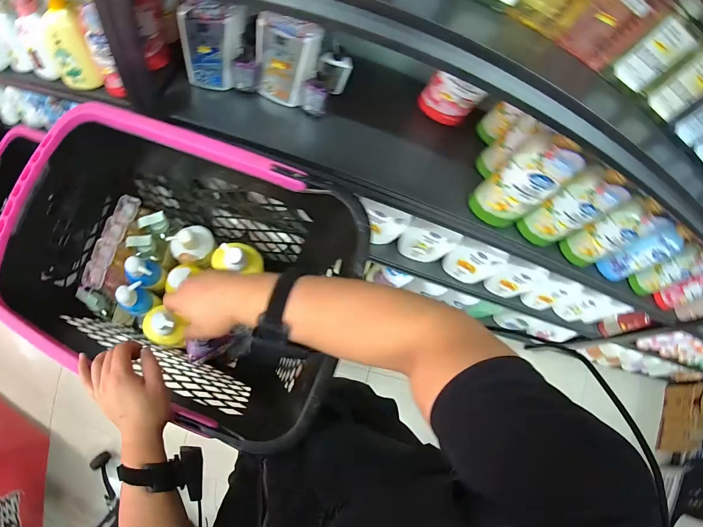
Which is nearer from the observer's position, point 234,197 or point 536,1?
point 536,1

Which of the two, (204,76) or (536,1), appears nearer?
(536,1)

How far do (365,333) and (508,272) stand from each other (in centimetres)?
67.5

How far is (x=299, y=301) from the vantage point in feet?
1.183

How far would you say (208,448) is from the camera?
1.281ft

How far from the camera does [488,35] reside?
0.363m

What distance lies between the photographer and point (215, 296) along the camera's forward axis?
0.391 metres

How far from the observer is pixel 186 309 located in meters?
0.418

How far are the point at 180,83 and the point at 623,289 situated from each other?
1117 mm

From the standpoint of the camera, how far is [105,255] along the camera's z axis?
23.99 inches

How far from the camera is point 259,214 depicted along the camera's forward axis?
0.979 m

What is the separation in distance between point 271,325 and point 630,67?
54.1cm

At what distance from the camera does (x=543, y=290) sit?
90.0cm

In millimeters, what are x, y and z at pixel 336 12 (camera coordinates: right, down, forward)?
(-16, -251, 307)

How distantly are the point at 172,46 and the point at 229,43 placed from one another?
201 millimetres

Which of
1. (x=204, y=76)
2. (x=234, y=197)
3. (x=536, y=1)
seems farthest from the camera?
(x=234, y=197)

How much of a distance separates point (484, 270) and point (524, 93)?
623mm

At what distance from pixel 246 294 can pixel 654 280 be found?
86.3cm

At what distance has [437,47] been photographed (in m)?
0.320

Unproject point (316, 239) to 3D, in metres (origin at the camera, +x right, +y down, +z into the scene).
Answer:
(-0.059, -0.042, 0.626)

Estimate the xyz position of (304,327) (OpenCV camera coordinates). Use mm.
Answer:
(-47, 64, 358)

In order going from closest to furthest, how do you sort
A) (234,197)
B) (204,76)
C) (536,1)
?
1. (536,1)
2. (204,76)
3. (234,197)
